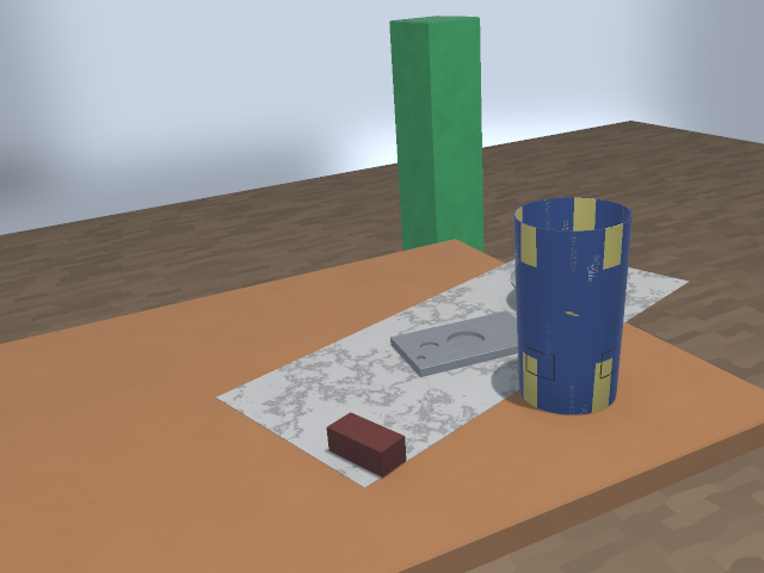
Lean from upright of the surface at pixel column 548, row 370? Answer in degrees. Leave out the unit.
2
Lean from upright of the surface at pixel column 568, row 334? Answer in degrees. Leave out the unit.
2
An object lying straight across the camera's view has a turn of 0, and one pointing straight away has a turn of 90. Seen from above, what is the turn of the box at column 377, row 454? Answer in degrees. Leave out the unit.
42
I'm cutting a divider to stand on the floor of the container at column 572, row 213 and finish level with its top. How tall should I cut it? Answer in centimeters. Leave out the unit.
17.8
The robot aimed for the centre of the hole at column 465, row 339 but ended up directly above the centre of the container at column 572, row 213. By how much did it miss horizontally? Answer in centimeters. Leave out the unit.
13.6
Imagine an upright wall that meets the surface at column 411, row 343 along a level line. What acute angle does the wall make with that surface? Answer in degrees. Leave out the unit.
90
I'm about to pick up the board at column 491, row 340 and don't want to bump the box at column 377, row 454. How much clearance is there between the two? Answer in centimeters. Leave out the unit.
12.3
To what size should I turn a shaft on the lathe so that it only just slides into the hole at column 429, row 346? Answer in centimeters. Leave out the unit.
2.0
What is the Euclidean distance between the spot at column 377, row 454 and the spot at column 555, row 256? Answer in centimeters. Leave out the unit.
22.4
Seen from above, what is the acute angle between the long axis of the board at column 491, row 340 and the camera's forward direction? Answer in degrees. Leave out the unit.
71
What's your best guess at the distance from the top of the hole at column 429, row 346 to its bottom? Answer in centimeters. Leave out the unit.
0.3
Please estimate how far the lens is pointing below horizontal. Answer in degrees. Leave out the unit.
22
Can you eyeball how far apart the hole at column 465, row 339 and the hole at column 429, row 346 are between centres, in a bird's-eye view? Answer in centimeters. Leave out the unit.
4.2
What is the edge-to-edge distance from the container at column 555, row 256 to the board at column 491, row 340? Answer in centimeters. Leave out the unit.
4.2
